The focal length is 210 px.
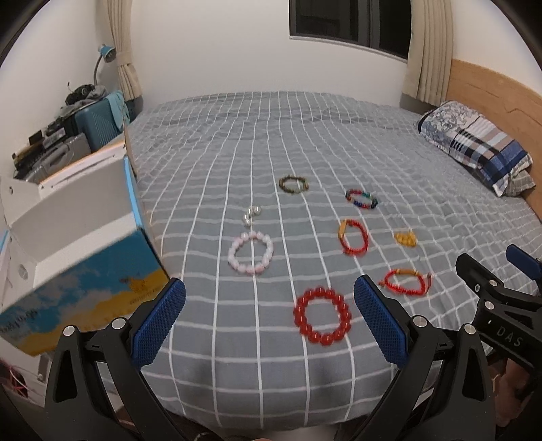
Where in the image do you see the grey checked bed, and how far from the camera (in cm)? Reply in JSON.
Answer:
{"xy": [237, 339], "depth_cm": 20.0}

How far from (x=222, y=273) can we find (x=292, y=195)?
201mm

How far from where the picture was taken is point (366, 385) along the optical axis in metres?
0.153

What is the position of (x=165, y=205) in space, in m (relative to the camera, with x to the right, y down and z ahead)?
(-0.203, -0.035, 0.372)

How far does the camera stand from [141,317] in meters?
0.069

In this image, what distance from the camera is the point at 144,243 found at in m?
0.181

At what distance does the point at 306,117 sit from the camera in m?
0.854

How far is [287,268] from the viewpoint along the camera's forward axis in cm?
27.9

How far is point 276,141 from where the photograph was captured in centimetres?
65.5

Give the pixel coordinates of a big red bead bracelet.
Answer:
(322,321)

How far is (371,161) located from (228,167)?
41.4 cm

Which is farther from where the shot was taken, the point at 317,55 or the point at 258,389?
the point at 317,55

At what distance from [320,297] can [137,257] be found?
0.218m

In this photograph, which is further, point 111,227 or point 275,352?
point 111,227

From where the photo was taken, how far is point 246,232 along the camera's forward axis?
330mm

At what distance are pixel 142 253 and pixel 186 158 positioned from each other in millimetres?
439

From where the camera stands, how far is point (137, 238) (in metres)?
0.172

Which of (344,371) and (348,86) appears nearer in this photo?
(344,371)

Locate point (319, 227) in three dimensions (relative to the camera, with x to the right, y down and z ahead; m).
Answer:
(0.080, 0.008, 0.332)

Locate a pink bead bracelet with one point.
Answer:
(251, 253)
